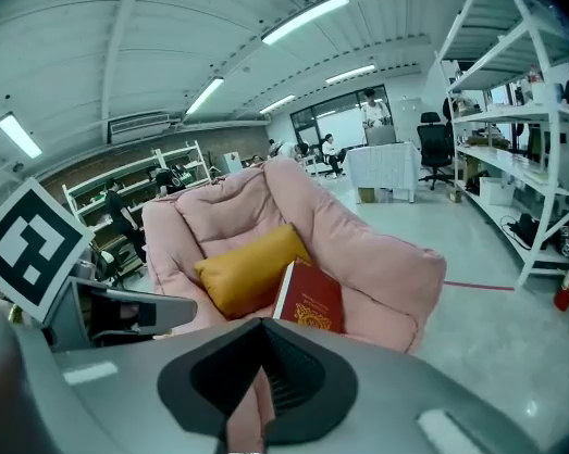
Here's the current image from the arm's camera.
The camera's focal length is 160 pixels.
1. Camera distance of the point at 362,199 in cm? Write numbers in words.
two hundred thirty-one centimetres
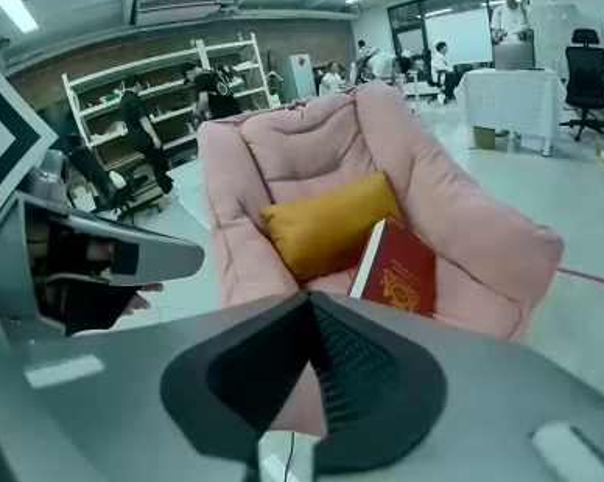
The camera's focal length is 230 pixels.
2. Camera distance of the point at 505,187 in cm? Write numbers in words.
one hundred thirty-three centimetres
